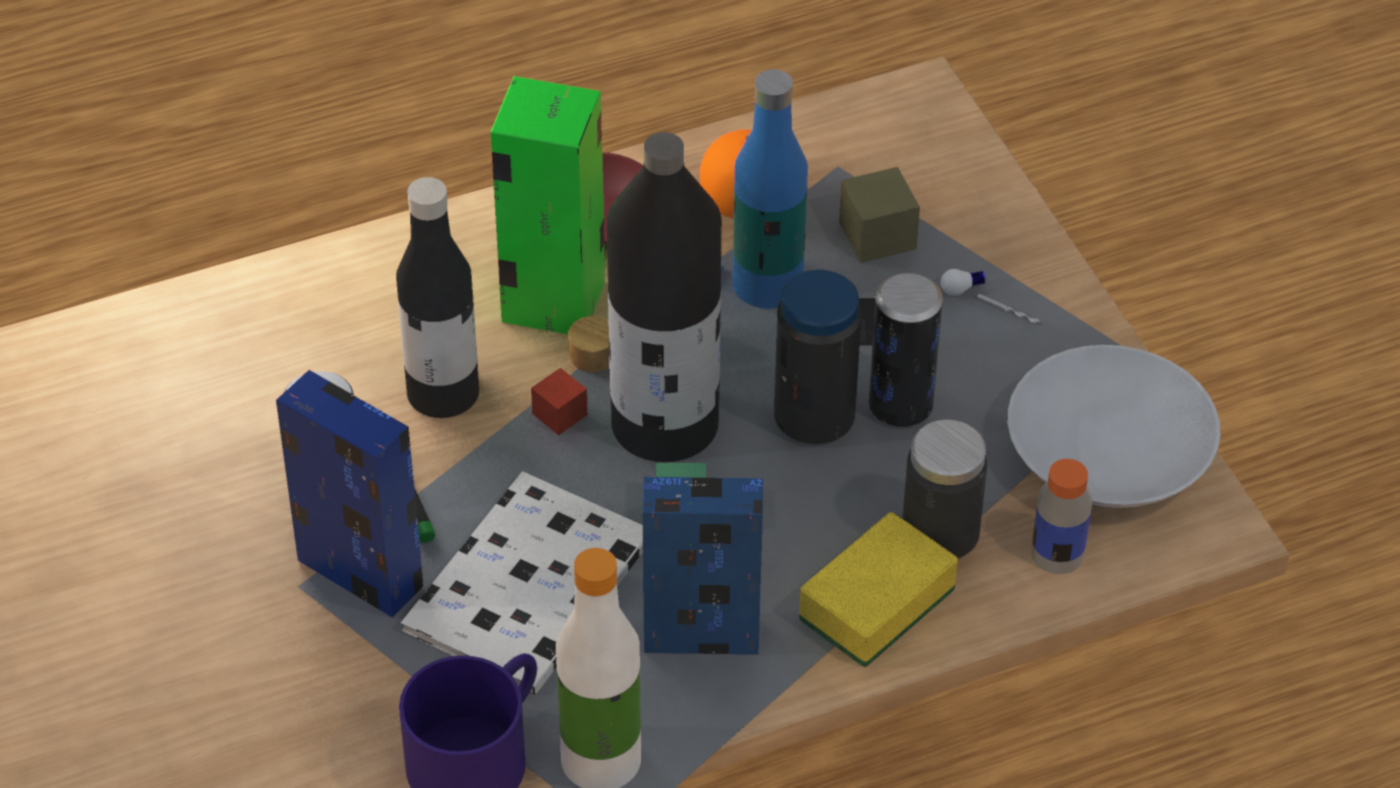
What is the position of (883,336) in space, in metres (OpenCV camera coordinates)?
(0.145, -0.046, 2.595)

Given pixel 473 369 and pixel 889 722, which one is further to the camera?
pixel 889 722

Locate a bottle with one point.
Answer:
(769, 197)

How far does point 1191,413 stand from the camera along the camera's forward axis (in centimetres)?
265.1

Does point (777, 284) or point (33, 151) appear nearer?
point (777, 284)

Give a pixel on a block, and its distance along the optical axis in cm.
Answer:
(559, 401), 264.3 cm

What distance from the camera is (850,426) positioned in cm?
265.8

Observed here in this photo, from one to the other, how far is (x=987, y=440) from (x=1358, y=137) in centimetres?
131.5

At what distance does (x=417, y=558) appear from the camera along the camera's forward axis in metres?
2.52

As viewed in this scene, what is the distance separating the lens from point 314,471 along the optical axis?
2.46 m

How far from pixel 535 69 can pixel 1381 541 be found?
3.789 ft

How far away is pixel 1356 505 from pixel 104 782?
1527 mm

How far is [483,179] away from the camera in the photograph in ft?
12.34

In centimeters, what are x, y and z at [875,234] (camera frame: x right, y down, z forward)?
(14.9, -13.5, 277.3)

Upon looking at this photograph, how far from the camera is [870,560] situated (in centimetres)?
252.6

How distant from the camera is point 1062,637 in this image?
254.0cm

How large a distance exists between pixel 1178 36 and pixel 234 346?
5.212ft

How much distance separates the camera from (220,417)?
2674 mm

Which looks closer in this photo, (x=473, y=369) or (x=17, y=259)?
(x=473, y=369)
